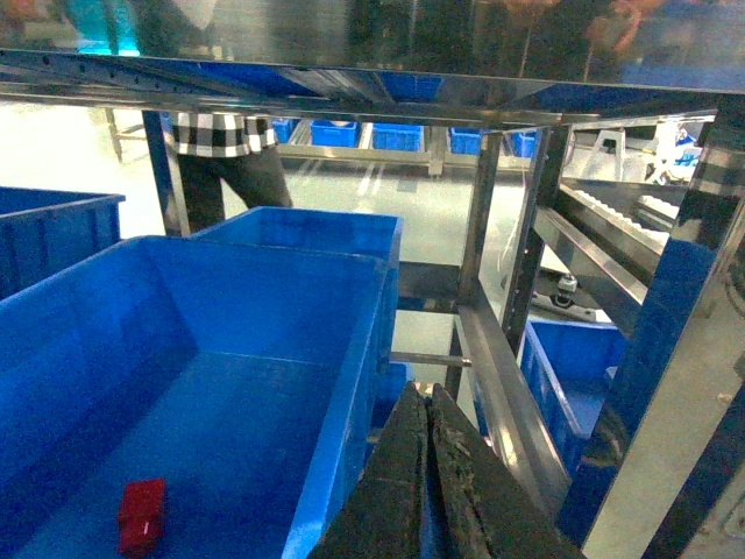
Before approaching the red block @ (143, 515), the arm must first move 197mm left and 268mm down.
Projected onto the approach axis, the distance from the fingertips to the red block @ (143, 515) comes to 151mm.
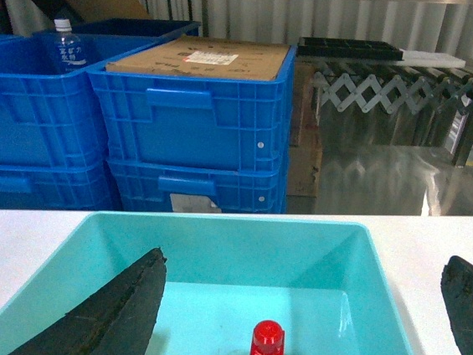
Before approaching the red block @ (266, 351), the arm must first move 15mm left and 198mm down.
Projected onto the approach axis, the distance from the fingertips to the red block @ (266, 351) comes to 103mm.
